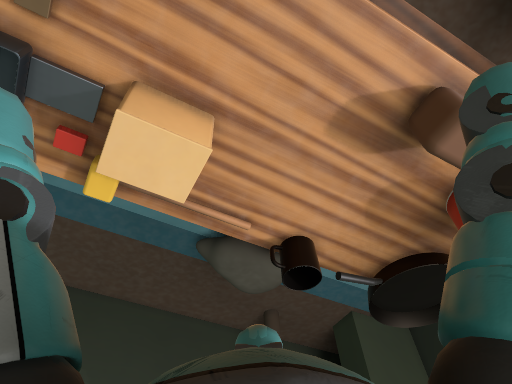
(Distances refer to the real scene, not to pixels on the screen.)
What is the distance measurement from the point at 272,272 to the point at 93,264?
1.177 m

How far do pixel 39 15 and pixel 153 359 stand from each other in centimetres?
234.1

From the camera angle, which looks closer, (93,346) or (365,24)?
(365,24)

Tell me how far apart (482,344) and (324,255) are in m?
0.934

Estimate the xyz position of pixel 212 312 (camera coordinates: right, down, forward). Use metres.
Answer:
(-0.331, 0.917, 2.765)

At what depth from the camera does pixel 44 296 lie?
0.062 meters

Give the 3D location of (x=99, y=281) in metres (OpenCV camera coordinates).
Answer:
(-1.067, 0.610, 2.479)

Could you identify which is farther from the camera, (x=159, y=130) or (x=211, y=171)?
(x=211, y=171)

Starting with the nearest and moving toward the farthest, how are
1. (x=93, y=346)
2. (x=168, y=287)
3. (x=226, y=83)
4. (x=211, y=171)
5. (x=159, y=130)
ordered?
1. (x=159, y=130)
2. (x=226, y=83)
3. (x=211, y=171)
4. (x=93, y=346)
5. (x=168, y=287)

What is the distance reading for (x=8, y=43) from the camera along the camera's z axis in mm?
569

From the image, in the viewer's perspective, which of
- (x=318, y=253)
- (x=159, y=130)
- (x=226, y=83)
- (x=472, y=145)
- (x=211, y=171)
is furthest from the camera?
(x=318, y=253)

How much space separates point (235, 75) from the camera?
65.0 centimetres

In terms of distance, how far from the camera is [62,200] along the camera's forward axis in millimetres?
1992

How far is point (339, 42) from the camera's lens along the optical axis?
0.621 meters

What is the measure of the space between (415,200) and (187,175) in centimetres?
54.5

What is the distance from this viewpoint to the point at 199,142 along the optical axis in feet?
1.962

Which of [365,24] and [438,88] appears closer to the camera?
[365,24]

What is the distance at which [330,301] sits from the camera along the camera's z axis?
107.78 inches

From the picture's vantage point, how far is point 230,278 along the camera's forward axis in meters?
2.135

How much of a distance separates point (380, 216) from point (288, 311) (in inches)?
82.66

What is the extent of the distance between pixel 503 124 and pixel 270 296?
2703mm

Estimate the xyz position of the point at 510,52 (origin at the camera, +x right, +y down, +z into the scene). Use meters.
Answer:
(1.123, -0.615, 1.604)

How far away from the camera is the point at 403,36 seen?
619mm
